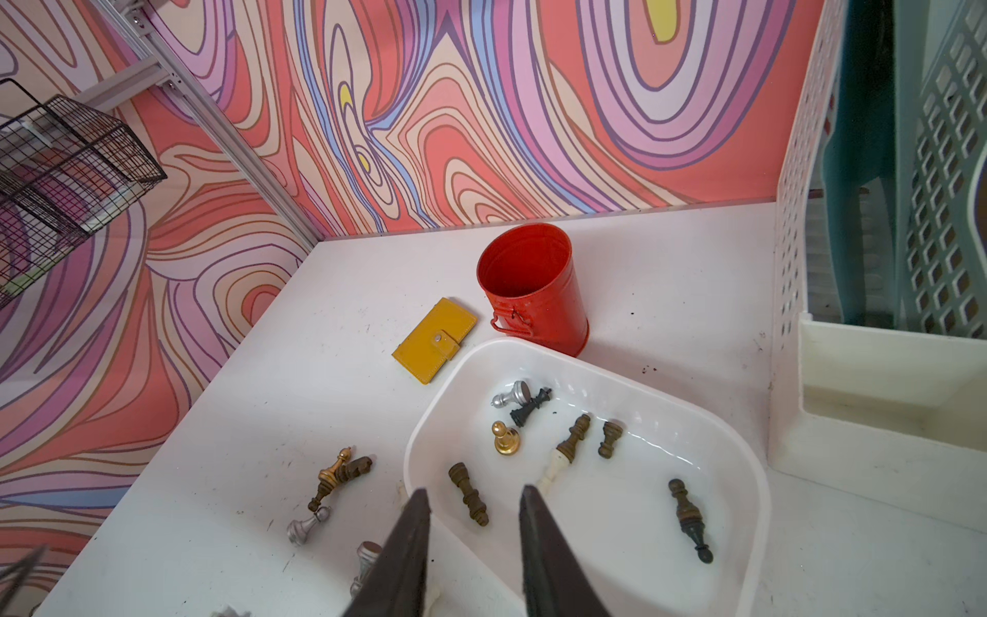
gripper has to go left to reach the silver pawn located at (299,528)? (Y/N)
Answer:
Y
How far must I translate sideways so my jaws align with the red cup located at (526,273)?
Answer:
right by 0.054 metres
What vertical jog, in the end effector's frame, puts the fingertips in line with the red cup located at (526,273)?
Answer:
down by 0.057 metres
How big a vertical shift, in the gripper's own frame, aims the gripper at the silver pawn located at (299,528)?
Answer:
down by 0.272 metres
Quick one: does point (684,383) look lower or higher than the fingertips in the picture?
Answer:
higher
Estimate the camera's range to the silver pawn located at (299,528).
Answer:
0.367 metres
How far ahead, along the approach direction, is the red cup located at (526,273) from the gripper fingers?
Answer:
0.311 metres
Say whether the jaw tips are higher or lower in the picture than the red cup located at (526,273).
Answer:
lower
